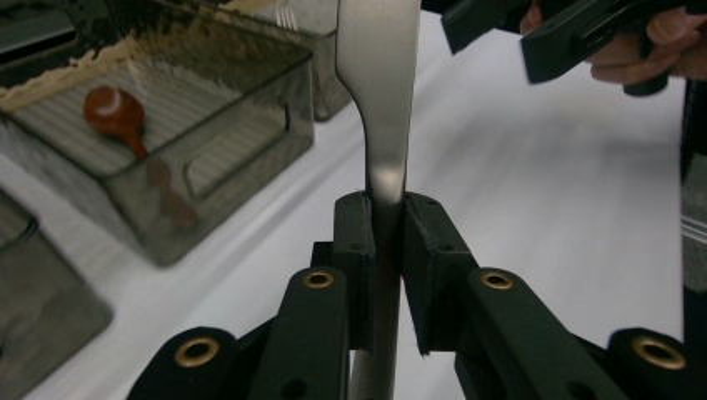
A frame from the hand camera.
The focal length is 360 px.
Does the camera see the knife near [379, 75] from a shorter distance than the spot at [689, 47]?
Yes
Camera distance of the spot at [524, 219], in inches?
About 10.0 inches
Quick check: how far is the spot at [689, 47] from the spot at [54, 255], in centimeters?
About 35.7 centimeters
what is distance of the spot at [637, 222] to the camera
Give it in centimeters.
About 25.7 centimeters
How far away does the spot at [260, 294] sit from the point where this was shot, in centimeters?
About 20.7 centimeters
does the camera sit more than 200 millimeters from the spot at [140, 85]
Yes
